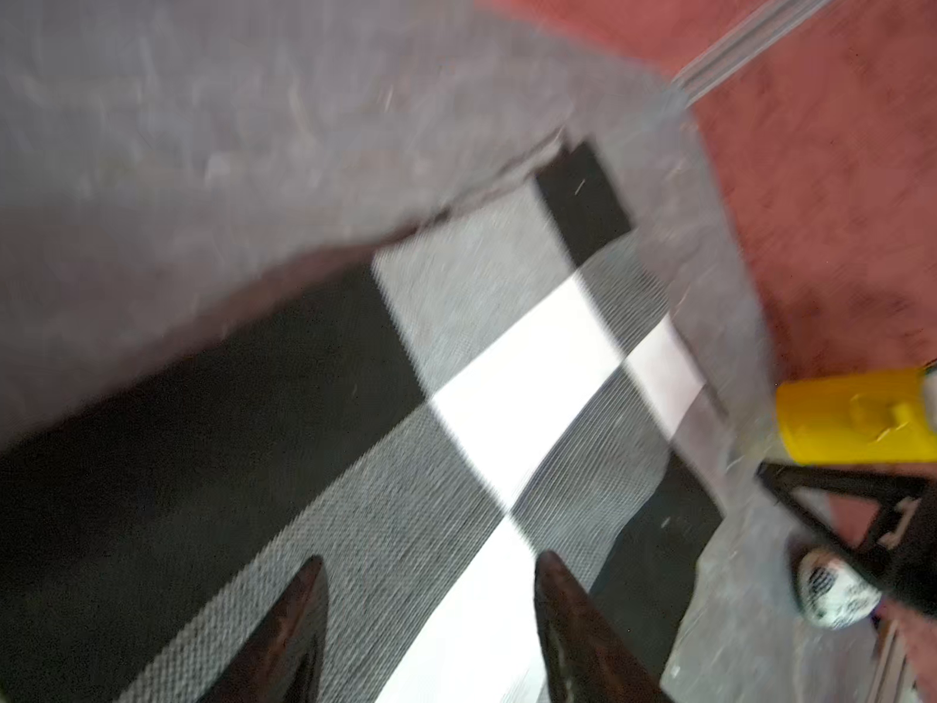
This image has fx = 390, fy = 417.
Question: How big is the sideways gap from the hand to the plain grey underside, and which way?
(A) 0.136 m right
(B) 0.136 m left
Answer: (B) 0.136 m left

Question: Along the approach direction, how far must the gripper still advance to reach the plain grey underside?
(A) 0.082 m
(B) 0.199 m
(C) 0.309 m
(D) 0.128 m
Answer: (D) 0.128 m

